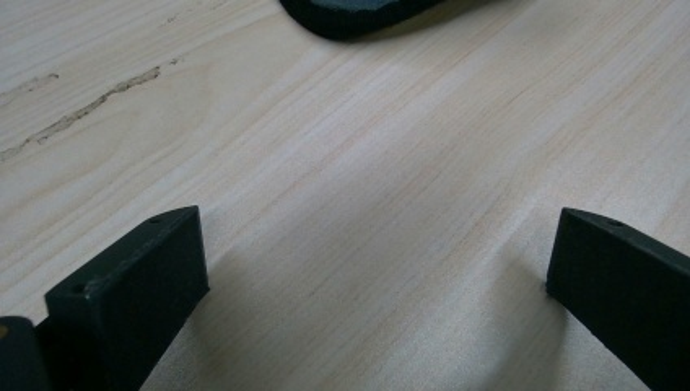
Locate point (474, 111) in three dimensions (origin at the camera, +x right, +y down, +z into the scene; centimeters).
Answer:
(4.6, -2.9, 12.4)

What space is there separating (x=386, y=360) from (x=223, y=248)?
0.176 ft

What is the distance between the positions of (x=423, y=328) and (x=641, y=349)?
0.044 metres

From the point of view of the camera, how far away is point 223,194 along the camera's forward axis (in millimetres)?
109

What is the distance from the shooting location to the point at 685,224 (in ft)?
0.343

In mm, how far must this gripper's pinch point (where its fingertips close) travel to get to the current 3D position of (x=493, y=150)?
45

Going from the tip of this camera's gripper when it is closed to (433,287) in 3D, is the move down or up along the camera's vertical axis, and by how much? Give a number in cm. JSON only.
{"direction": "down", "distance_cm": 1.9}

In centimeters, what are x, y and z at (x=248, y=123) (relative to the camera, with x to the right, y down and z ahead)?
(-3.3, -2.5, 12.1)

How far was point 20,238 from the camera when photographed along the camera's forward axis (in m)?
0.102

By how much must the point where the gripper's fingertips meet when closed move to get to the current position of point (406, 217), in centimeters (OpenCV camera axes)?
(0.8, 0.0, -0.7)

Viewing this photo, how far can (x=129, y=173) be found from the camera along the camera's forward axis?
0.112 metres

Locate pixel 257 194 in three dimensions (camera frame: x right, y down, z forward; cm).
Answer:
(-2.6, 0.0, 10.9)

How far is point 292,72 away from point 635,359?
12.6 cm

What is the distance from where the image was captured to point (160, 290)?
0.216 feet

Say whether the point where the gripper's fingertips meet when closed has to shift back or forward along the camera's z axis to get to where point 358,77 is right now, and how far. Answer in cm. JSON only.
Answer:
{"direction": "forward", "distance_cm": 1.9}

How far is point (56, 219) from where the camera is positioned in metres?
0.105

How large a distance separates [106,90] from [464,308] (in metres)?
0.141

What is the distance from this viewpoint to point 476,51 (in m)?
0.138

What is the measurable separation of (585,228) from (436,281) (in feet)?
0.123

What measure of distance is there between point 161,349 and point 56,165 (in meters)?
0.084

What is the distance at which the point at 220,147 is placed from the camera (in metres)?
0.117

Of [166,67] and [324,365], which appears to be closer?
[324,365]

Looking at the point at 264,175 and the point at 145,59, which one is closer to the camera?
the point at 264,175

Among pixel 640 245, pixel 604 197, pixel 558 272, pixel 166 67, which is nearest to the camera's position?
pixel 640 245

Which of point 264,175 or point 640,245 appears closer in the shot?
point 640,245

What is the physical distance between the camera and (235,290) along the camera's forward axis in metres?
0.095

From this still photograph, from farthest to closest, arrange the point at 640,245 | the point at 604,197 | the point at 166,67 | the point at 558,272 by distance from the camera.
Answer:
the point at 166,67 > the point at 604,197 > the point at 558,272 > the point at 640,245
